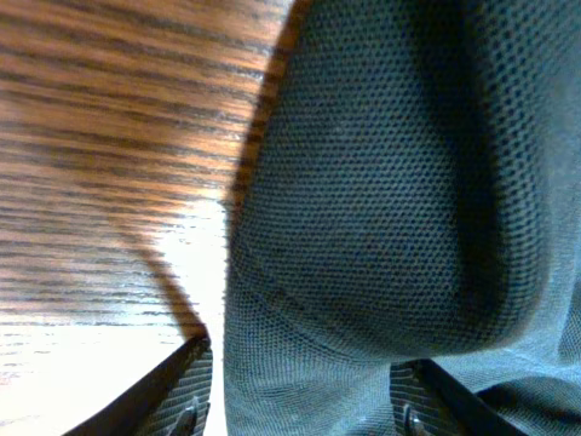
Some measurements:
Operator: how much left or right till im lined up with the black garment located at (462, 231)
Robot: 27 millimetres to the right
Operator: How far vertically does the black garment located at (462, 231) sit from the gripper's forward line, in the gripper's own frame?
Robot: 42 millimetres up
Operator: Quick one: depth of the black garment located at (462, 231)?
Robot: 65 millimetres
